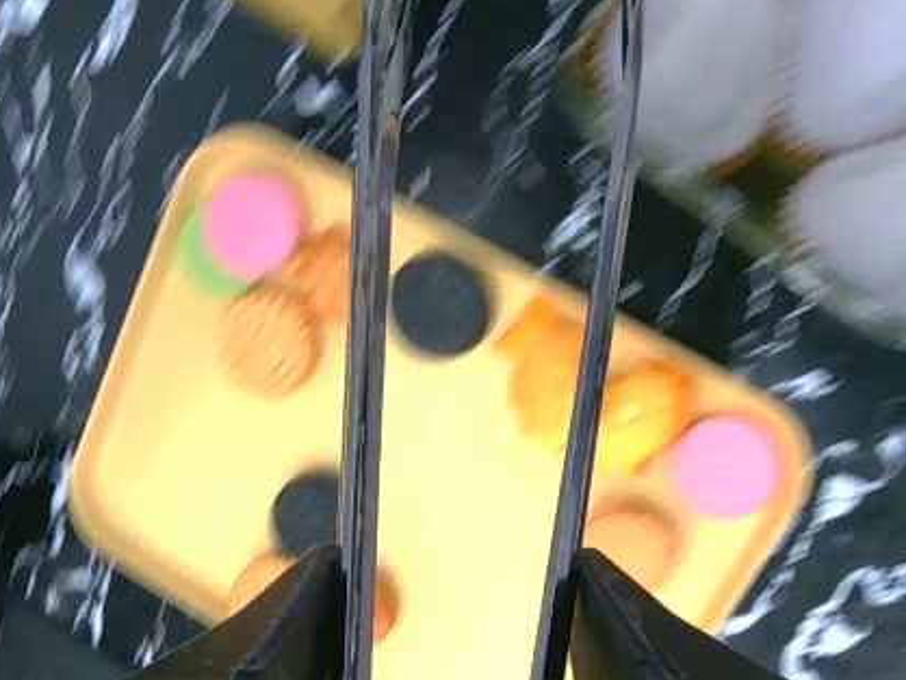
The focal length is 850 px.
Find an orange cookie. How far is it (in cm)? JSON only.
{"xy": [269, 351], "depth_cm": 38.9}
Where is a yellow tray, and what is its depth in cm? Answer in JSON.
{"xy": [183, 460], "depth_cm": 42.2}
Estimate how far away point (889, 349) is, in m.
0.335
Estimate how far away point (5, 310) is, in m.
0.438
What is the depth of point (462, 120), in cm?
36.2
